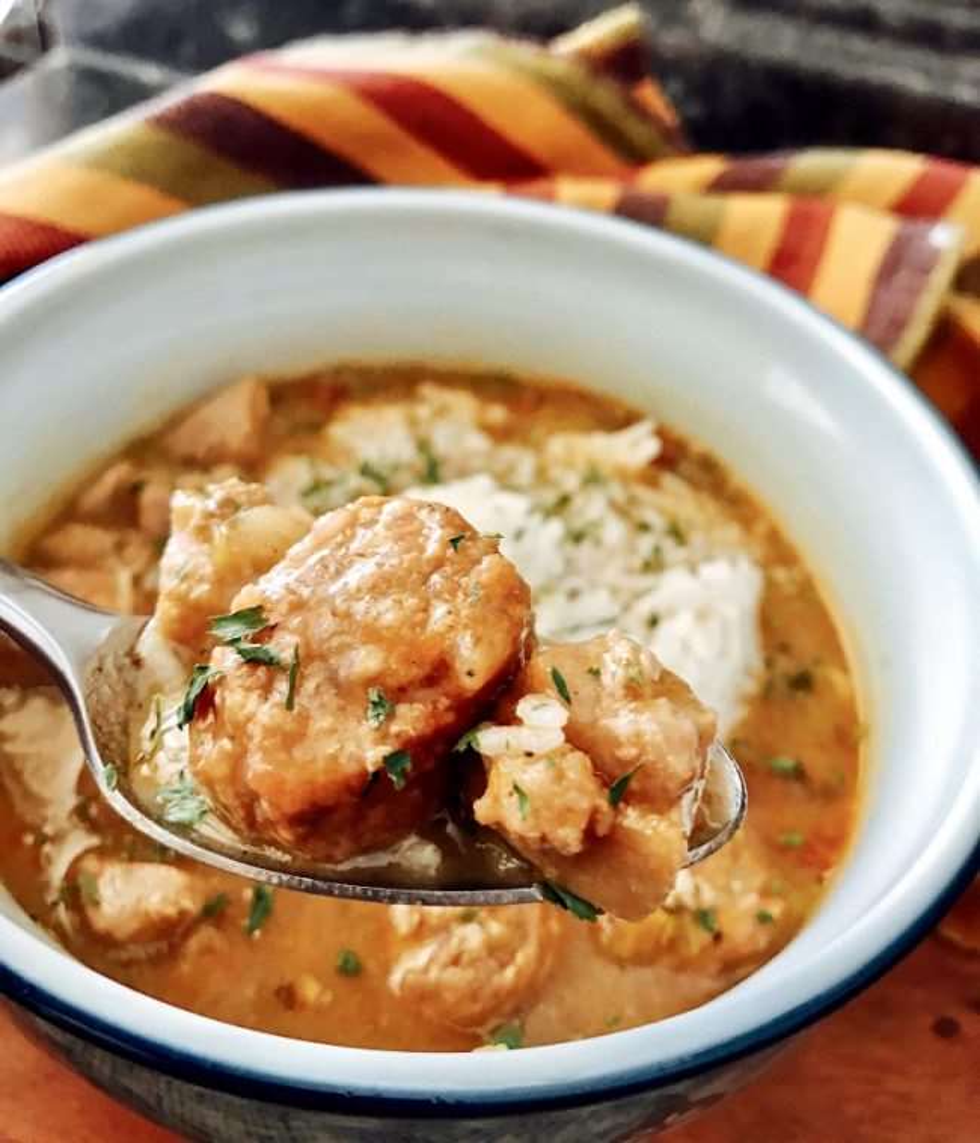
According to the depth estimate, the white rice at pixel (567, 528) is 0.263m from the camera.
